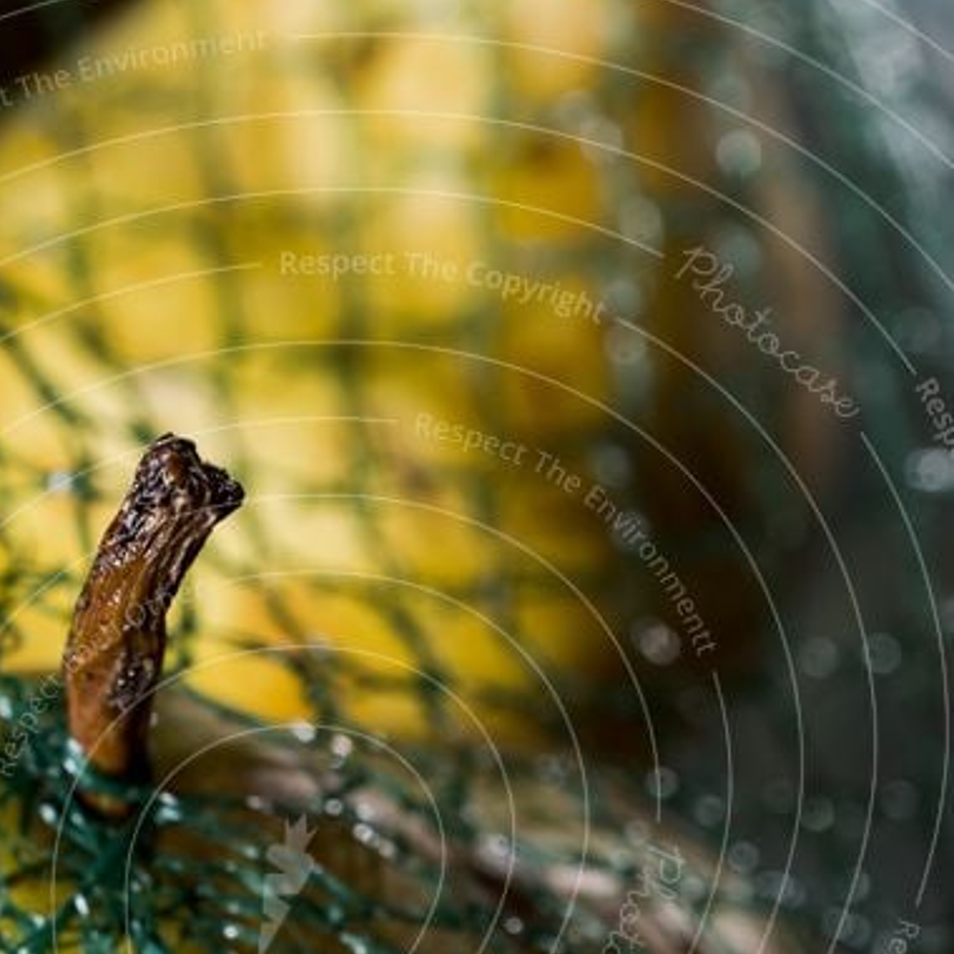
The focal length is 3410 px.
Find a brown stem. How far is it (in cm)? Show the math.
Position in the image: (139, 608)
Endpoints: (89, 804), (184, 438)
Size in the image = √((184 − 89)² + (804 − 438)²) = 378 px
Real size ≈ 2.2 cm
Depth = focal length × real size ÷ size in the image = 3410 × 2.2 ÷ 378 = 19.8 cm
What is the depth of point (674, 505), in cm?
29.8
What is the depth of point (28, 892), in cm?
21.5
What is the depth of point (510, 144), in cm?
27.8
